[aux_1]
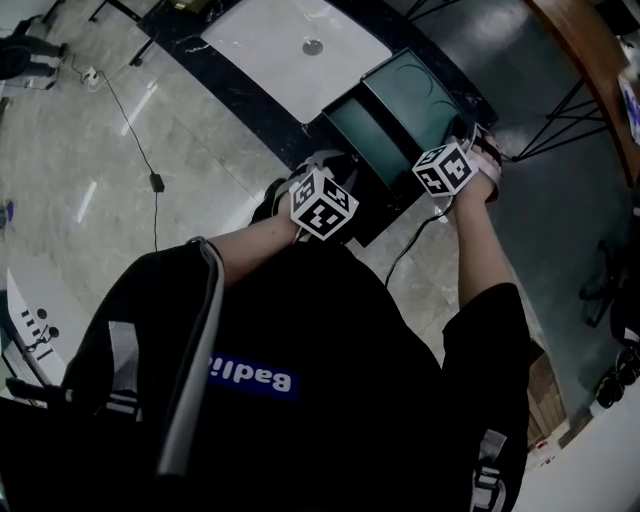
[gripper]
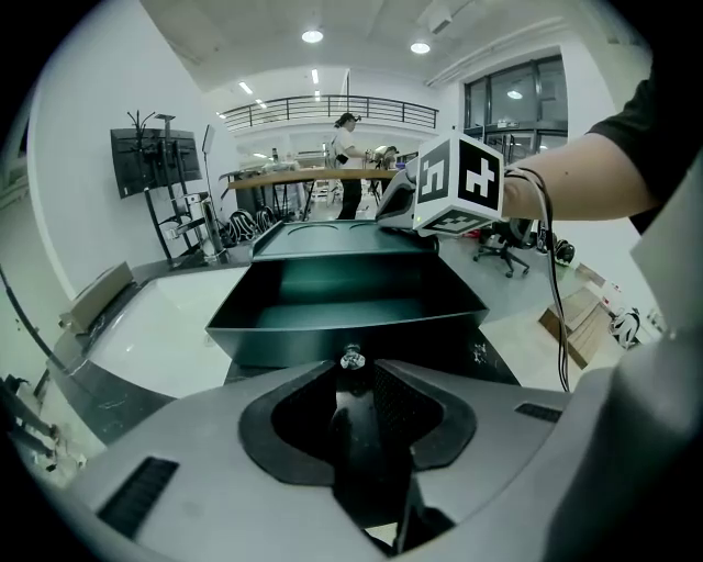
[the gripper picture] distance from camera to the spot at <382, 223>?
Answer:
The range from the camera to the spot at <382, 223> is 0.267 meters.
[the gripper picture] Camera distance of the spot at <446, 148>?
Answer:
Looking through the camera, the spot at <446, 148> is about 0.103 meters away.
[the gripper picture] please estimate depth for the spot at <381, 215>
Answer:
The estimated depth of the spot at <381, 215> from the camera is 0.271 meters.
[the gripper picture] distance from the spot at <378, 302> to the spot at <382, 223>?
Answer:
Measured point to point, the spot at <378, 302> and the spot at <382, 223> are 0.134 meters apart.
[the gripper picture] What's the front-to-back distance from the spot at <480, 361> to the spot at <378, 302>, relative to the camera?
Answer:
The front-to-back separation from the spot at <480, 361> back to the spot at <378, 302> is 0.082 meters.
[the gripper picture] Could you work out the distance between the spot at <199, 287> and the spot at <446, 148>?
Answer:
The straight-line distance between the spot at <199, 287> and the spot at <446, 148> is 0.458 meters.
